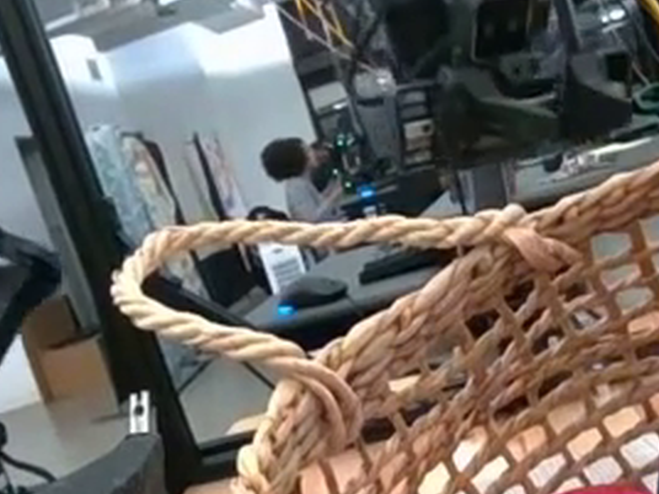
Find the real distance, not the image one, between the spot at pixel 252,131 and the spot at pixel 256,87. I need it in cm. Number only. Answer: 28
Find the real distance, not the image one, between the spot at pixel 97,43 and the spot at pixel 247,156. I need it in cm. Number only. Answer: 120
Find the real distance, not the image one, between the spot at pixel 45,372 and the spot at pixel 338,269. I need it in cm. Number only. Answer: 429
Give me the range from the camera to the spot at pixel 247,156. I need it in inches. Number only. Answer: 211
